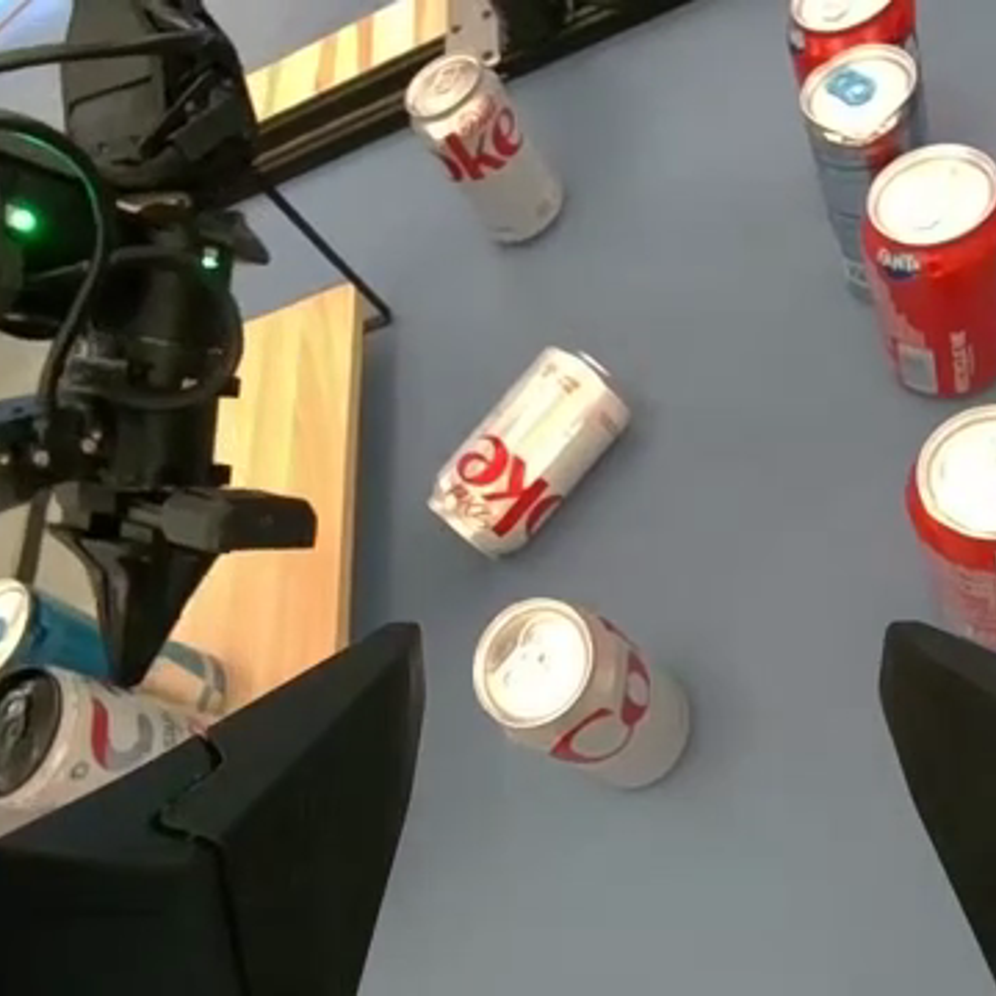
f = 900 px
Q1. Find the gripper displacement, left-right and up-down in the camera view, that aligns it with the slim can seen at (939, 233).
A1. It needs 14.4 centimeters right and 3.5 centimeters up.

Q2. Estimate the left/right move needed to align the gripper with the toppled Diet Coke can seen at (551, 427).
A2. Around 2.2 centimeters left.

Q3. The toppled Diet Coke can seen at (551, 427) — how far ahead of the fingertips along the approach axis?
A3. About 38.1 centimeters along the axis.

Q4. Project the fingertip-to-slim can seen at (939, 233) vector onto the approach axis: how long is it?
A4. Approximately 29.6 centimeters.

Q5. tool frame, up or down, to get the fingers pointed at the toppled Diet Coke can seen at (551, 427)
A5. The gripper should go down.

